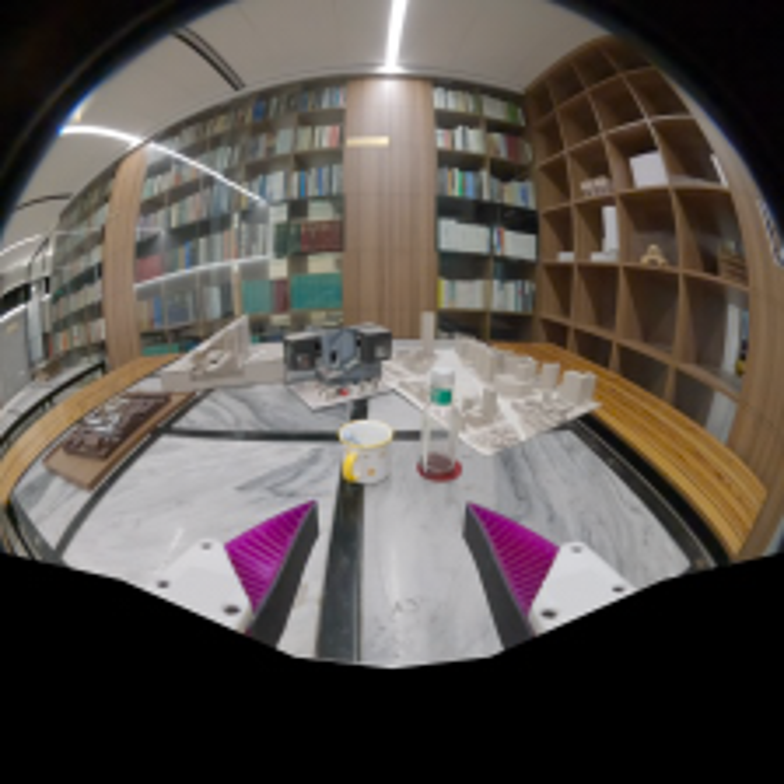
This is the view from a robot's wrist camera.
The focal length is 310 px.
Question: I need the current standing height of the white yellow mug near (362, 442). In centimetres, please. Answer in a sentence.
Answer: It's 9.4cm tall.

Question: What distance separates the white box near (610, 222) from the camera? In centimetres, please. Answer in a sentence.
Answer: The white box near (610, 222) sits about 132.2cm away.

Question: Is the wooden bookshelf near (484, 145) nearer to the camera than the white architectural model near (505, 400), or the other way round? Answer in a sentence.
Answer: I'd say the white architectural model.

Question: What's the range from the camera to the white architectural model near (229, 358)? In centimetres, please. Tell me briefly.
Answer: Depth: 103.2cm.

